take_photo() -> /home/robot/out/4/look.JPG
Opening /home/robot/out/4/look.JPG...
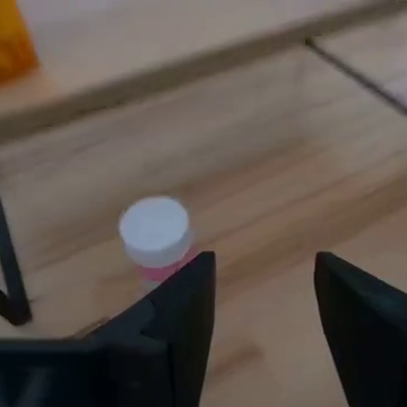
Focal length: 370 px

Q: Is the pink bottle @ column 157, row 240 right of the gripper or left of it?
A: Left.
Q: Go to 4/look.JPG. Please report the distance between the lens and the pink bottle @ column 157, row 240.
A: 19.9cm.
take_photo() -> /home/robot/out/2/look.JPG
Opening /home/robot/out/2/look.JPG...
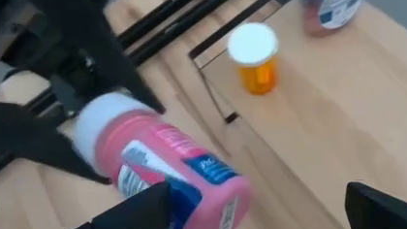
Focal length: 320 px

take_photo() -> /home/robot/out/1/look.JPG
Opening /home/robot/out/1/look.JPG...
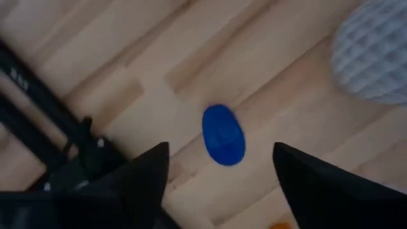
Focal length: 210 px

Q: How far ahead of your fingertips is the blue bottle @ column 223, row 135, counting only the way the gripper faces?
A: 9.0cm.
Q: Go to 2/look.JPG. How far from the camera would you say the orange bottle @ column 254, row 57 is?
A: 28.4cm.
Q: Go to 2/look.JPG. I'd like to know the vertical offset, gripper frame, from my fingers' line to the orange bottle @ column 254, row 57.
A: Up: 2.5cm.
